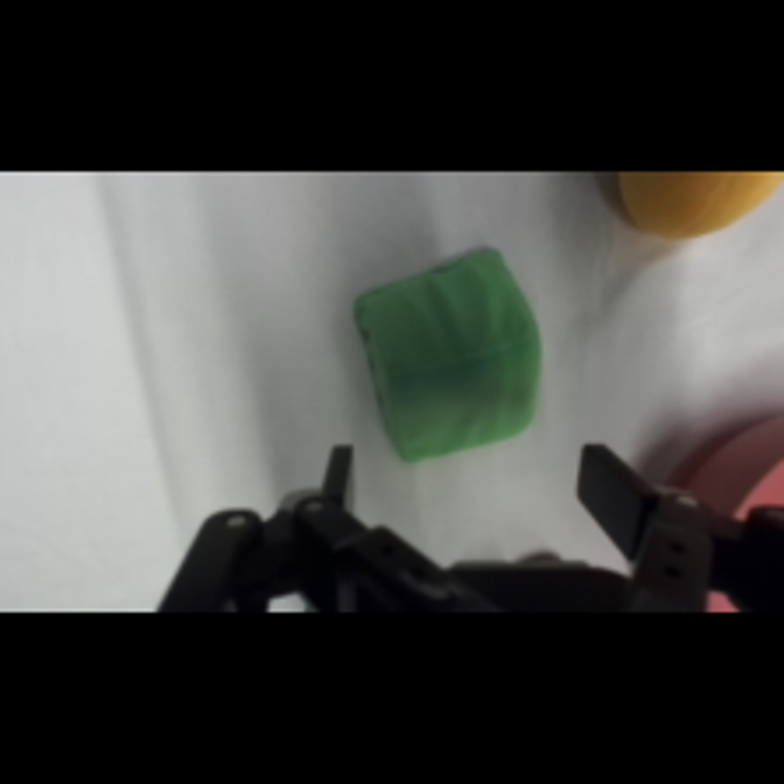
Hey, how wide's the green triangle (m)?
0.078 m
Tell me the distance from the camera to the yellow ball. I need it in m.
0.179 m
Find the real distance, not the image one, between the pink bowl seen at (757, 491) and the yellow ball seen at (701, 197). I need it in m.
0.130 m
